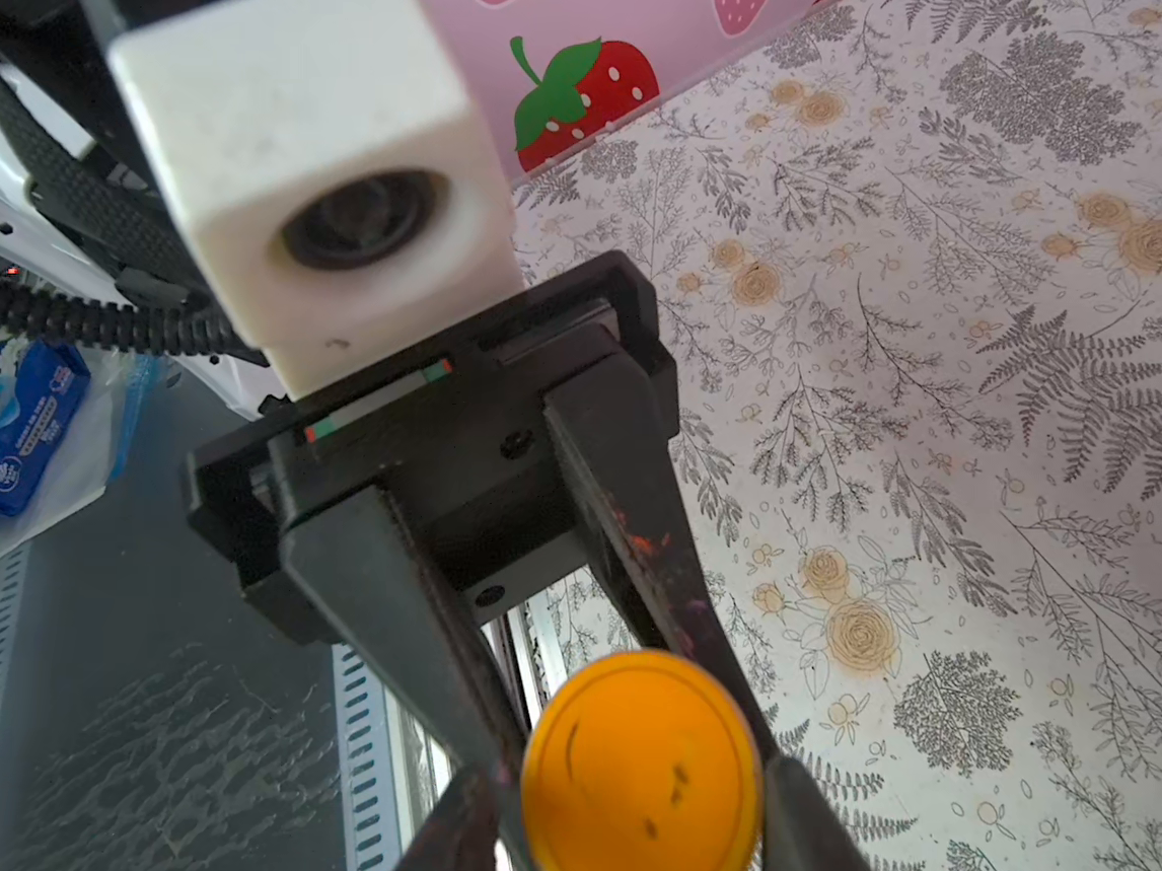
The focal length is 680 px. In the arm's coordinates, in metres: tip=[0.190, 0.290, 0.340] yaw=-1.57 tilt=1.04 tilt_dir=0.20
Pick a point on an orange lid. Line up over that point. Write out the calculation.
Orange lid: at (640, 809)
Where the gripper would land: (627, 805)
Offset right in the picture: about 0.005 m
Offset up in the picture: about -0.001 m
Picture right, in the arm's axes = (cos(yaw), sin(yaw)) = (cos(-1.57), sin(-1.57)) = (0.001, -1.000)
Picture up, in the arm's axes = (-sin(yaw), cos(yaw)) = (1.000, 0.001)
Move = offset right * picture right + offset up * picture up = 0.005 * (0.001, -1.000) + (-0.001) * (1.000, 0.001) = (-0.001, -0.005) m
Target = tip + move = (0.190, 0.290) + (-0.001, -0.005) = (0.189, 0.285) m
Length of the move = sqrt((-0.001)^2 + (-0.005)^2) = 0.005 m
Lined up already (within 0.02 m)? 0.005 < 0.02, so yes
